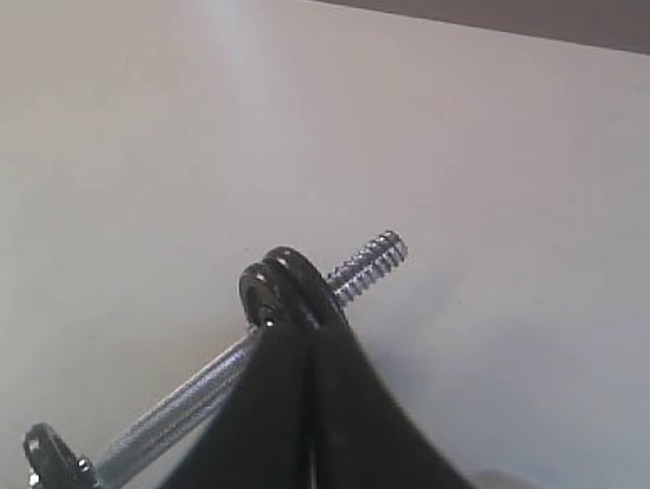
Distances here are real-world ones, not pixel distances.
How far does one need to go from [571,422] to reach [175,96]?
49.8 centimetres

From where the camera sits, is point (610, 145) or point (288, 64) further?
point (288, 64)

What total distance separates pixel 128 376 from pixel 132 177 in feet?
0.708

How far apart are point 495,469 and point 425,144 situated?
0.285m

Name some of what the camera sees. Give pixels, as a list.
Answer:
- paired discs [280,282]

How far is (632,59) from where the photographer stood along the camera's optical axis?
69.3 centimetres

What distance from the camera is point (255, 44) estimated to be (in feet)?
2.777

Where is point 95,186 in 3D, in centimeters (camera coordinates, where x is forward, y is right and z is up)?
(76.0, -21.3, 5.4)

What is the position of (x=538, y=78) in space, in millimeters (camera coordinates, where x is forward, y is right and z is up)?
(706, 181, 141)

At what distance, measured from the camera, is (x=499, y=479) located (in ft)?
1.619

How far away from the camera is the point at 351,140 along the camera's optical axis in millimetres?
714

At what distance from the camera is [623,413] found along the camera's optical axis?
19.81 inches

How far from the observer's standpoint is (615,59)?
2.289 feet

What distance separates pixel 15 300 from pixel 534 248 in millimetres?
416

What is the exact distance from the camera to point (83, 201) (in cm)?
74.9

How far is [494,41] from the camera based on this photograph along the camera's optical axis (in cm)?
75.4

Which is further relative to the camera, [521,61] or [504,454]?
[521,61]

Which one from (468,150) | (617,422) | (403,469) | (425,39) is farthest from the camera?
(425,39)
